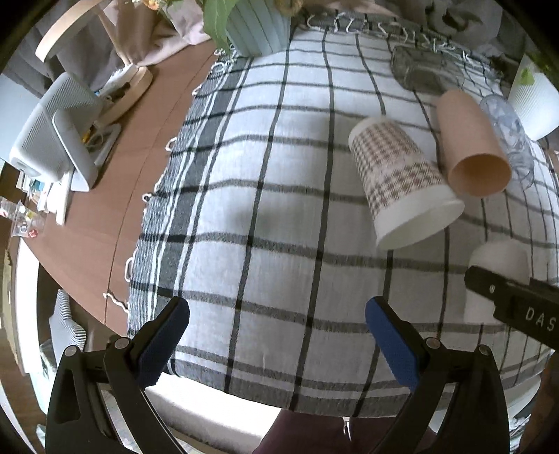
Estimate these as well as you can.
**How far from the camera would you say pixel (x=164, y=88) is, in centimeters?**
It's 29.5 centimeters away.

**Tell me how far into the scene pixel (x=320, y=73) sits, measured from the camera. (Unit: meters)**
I'd say 0.228 meters.

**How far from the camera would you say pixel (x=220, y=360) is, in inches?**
I'd say 6.4 inches.

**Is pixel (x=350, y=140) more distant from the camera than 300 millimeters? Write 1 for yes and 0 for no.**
0

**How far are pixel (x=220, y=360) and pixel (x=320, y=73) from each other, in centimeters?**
About 35.7 centimeters.

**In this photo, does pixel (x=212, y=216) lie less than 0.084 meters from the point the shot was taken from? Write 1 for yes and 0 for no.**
0

